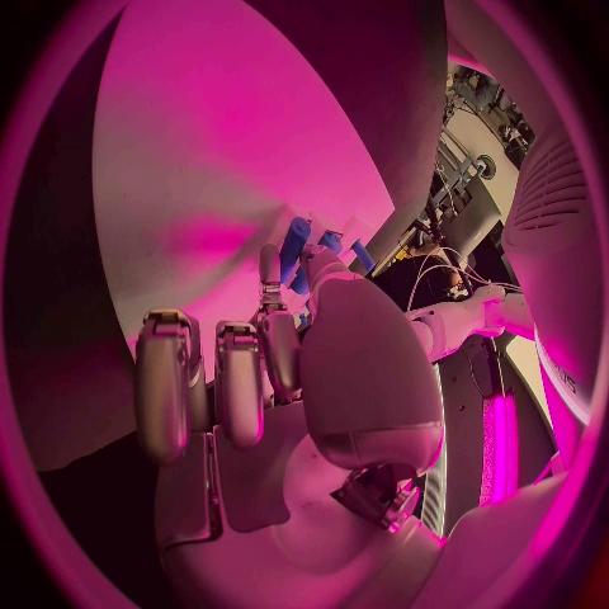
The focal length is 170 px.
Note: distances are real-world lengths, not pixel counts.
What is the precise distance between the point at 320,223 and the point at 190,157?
0.102 m

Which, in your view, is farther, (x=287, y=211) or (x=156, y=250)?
(x=287, y=211)

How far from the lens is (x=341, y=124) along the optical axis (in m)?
0.087

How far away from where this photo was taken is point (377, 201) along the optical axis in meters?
0.211

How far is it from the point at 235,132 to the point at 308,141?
4.7 cm

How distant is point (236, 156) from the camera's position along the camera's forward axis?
0.067 meters

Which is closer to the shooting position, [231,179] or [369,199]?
[231,179]

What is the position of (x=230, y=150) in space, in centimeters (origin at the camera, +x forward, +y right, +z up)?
(6.3, -3.2, 5.7)

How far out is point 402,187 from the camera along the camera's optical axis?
0.239m

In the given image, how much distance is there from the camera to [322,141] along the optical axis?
3.55 inches

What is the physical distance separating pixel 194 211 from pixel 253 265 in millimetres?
73

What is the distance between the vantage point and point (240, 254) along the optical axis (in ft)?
0.399

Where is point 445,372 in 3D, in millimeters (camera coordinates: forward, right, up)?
(2113, 2393, -895)

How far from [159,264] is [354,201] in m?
0.186

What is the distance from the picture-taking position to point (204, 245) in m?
0.093

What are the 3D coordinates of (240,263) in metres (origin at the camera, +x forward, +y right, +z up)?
(0.129, -0.047, 0.026)

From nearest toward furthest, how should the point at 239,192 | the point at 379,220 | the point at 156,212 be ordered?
the point at 156,212 → the point at 239,192 → the point at 379,220

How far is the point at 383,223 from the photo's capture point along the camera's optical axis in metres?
0.324

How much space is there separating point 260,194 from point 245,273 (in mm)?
63

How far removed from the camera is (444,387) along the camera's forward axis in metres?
2.009

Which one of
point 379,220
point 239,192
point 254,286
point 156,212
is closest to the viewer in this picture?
point 156,212

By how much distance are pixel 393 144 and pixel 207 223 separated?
187 millimetres

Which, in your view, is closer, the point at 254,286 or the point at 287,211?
the point at 287,211
